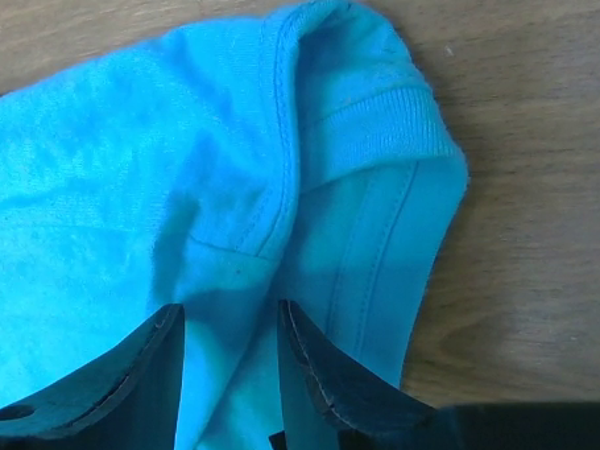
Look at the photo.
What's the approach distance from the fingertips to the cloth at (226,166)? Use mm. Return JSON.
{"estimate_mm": 28}
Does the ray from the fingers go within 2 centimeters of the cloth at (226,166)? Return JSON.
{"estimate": false}
